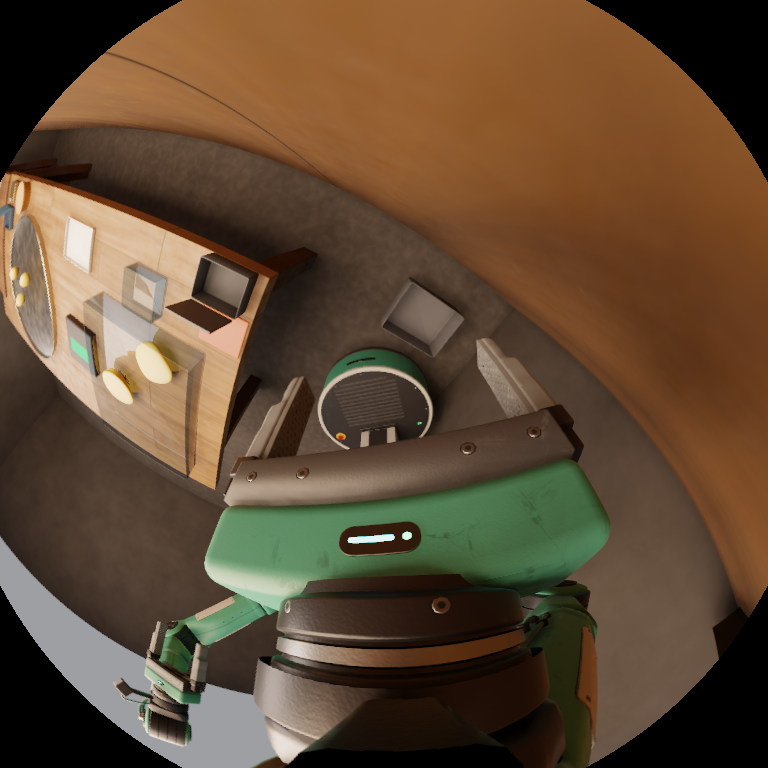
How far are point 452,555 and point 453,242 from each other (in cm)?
67.0

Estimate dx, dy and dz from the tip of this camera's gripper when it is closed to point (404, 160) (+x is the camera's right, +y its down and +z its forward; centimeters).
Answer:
(1.4, -20.0, 1.6)

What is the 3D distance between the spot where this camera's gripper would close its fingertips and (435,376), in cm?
134.1

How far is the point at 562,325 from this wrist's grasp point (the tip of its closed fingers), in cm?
46.9

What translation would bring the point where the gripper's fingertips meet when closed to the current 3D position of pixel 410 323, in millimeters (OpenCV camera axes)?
(129, -297, 1127)

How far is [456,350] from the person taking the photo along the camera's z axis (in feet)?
4.529

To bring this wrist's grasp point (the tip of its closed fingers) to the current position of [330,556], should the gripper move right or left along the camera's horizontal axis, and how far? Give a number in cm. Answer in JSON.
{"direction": "left", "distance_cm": 1.7}

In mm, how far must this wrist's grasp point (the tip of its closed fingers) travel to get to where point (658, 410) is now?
370

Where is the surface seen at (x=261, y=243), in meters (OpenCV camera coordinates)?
(-0.590, -0.677, 1.039)

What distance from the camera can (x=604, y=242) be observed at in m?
0.087

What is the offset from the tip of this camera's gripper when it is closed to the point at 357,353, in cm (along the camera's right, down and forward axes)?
(-13.5, -14.1, 110.8)

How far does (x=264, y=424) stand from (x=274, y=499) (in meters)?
0.068

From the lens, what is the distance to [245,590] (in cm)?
4.8

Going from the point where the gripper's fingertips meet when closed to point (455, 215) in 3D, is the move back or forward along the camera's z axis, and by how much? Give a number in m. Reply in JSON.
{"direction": "forward", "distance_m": 0.122}

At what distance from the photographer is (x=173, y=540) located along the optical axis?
1.816m

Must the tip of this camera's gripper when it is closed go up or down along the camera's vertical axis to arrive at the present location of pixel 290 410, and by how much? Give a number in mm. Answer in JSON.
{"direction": "down", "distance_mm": 23}

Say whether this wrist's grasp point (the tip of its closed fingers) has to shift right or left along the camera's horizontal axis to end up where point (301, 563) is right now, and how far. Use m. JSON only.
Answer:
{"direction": "left", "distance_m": 0.024}

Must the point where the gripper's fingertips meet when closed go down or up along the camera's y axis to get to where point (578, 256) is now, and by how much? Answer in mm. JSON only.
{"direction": "up", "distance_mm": 80}

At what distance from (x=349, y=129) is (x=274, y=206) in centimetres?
109.6

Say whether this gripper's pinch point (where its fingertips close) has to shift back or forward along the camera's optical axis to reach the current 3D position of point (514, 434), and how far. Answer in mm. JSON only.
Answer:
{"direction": "back", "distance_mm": 96}
